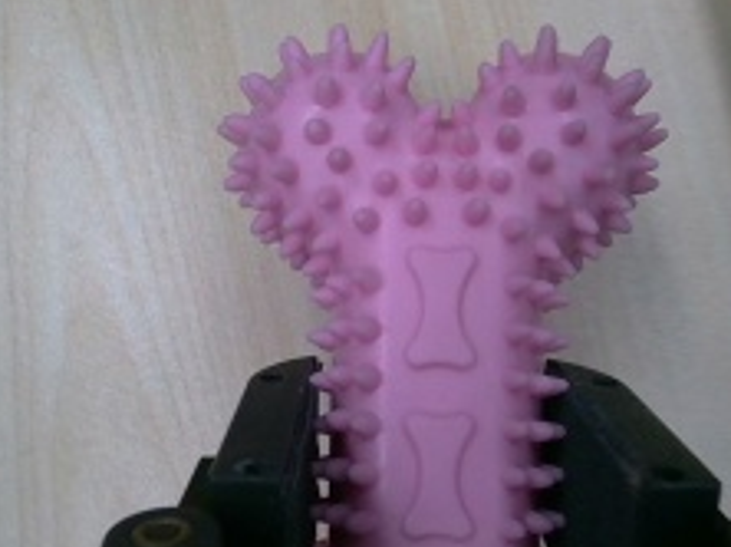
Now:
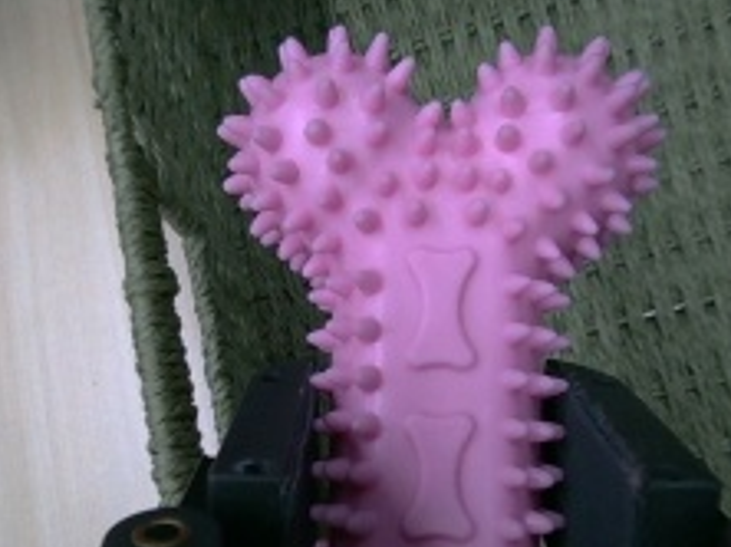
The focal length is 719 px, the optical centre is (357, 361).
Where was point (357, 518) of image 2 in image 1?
moved
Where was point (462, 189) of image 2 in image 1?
moved
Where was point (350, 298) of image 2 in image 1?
moved
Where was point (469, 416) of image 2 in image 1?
moved
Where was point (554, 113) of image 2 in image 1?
moved
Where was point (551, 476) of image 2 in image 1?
on the gripper
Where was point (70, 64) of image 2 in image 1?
out of view
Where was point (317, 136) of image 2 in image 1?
moved
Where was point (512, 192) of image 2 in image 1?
moved
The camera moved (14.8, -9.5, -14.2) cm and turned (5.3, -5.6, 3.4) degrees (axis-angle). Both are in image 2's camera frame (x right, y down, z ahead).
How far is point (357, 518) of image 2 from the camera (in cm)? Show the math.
In image 1: it moved, so can't triangulate
Estimated depth ≈ 7.7 cm
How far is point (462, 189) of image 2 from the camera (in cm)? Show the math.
In image 1: it moved, so can't triangulate
Estimated depth ≈ 8.2 cm
